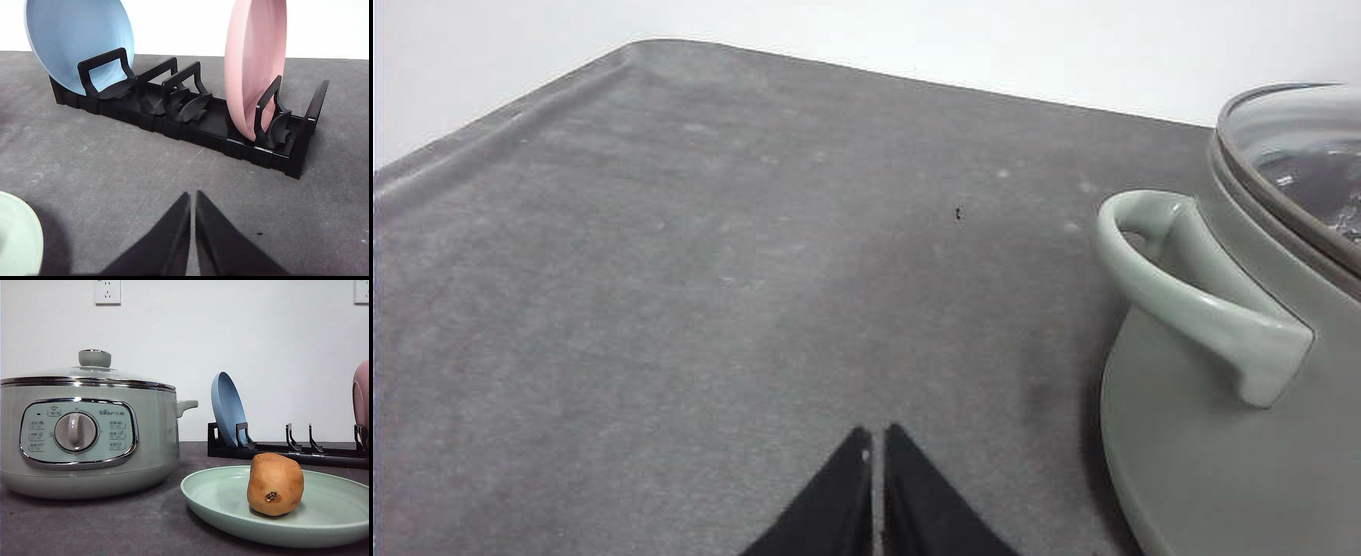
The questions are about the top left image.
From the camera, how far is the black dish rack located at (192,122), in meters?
0.401 m
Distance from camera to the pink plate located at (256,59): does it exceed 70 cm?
no
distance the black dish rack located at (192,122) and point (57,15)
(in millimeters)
260 mm
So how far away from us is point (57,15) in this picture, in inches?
16.4 in
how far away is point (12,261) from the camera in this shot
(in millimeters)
224 mm
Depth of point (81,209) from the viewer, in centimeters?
27.7 cm
